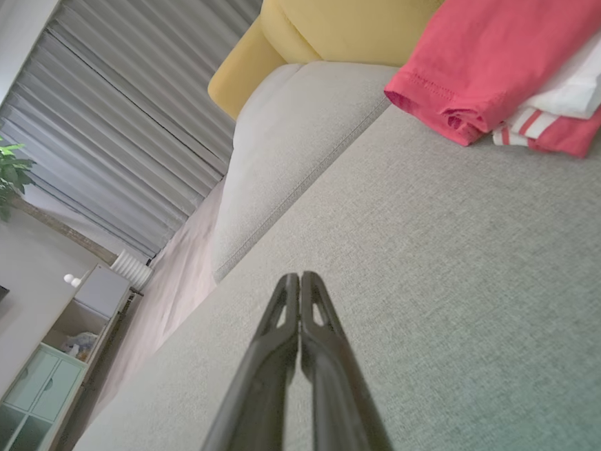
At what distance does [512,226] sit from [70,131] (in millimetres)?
4124

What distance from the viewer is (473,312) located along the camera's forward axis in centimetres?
15.9

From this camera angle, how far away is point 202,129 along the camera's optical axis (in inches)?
139.99

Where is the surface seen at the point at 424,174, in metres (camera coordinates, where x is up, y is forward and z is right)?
(0.037, 0.252, 0.090)

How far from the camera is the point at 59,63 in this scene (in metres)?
3.156

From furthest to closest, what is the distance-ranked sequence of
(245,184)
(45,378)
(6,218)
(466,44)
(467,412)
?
1. (6,218)
2. (45,378)
3. (245,184)
4. (466,44)
5. (467,412)

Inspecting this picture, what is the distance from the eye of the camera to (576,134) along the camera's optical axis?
0.167 meters

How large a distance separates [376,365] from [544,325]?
0.080 meters

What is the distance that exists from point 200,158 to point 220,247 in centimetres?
319.0

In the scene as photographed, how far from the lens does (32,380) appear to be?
1.827 metres

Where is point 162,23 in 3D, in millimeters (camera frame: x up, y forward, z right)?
(1809, 3146, -1238)

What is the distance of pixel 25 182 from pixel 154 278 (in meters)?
1.359

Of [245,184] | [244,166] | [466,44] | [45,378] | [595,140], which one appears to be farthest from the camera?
[45,378]

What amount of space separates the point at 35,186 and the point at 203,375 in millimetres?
4233

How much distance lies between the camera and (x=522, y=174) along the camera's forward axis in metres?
0.189

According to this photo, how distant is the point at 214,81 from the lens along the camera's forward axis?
2.713 meters

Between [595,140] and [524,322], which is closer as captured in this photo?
[524,322]

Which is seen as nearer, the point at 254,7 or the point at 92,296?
the point at 92,296

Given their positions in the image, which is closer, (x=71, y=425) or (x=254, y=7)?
(x=71, y=425)

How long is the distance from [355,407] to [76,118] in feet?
13.496

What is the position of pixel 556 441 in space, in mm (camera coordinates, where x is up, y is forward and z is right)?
(-76, 110, 90)

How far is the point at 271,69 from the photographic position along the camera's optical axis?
259.3 centimetres

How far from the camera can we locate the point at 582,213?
152 mm
